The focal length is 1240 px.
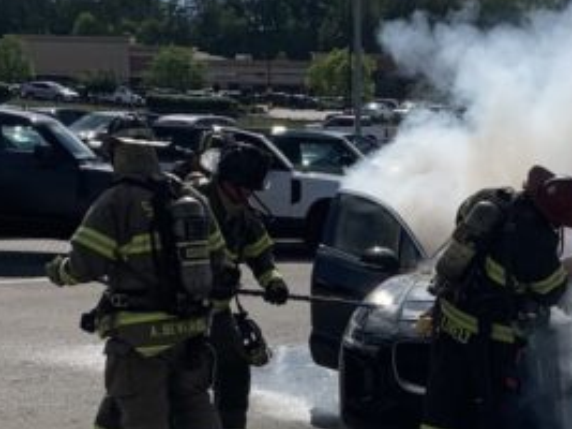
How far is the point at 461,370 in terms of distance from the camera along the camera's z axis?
235 inches

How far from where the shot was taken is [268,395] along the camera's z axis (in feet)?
27.8

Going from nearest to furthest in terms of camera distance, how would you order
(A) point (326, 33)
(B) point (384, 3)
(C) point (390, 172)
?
(C) point (390, 172) < (B) point (384, 3) < (A) point (326, 33)

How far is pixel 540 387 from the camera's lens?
19.8ft

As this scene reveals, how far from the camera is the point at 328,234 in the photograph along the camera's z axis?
8.42 meters

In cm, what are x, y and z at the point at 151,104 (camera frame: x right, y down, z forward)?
(-776, -640, 7440)

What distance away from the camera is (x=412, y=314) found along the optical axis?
6.55 meters

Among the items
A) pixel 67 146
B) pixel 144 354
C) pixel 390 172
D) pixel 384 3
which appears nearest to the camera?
pixel 144 354

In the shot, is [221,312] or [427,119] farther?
[427,119]

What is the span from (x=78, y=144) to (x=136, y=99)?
209 ft

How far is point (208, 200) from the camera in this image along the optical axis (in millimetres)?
6860

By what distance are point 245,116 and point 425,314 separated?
56015 mm

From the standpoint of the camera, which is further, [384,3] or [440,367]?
[384,3]

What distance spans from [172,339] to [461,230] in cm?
146

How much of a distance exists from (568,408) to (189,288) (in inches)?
76.8

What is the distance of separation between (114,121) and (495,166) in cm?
1634

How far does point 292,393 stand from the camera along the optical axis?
854cm

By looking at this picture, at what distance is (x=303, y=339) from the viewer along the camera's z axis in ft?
35.2

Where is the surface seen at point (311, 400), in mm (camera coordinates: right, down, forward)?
(171, 1245, 8330)

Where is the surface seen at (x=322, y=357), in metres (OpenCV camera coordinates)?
(0.24, 0.94, 8.20)

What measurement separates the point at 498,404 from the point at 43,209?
10869 millimetres

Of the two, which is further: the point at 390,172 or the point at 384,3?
the point at 384,3

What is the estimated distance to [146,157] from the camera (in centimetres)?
592
